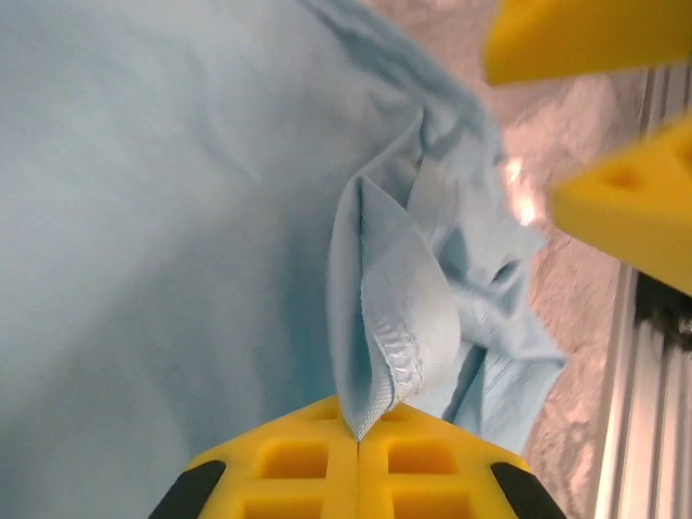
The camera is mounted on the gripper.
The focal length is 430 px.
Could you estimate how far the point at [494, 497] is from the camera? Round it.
The point at [494, 497] sits about 0.06 m away.
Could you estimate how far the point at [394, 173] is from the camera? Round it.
The point at [394, 173] sits about 0.20 m away.
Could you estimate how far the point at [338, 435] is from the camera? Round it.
The point at [338, 435] sits about 0.07 m away.
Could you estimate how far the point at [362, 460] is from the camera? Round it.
The point at [362, 460] sits about 0.06 m away.
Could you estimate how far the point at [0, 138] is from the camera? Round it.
The point at [0, 138] sits about 0.15 m away.
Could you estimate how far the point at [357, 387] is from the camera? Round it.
The point at [357, 387] sits about 0.08 m away.
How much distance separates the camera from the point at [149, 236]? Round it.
Estimated at 0.16 m.
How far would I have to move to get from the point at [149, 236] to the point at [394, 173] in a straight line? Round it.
0.11 m
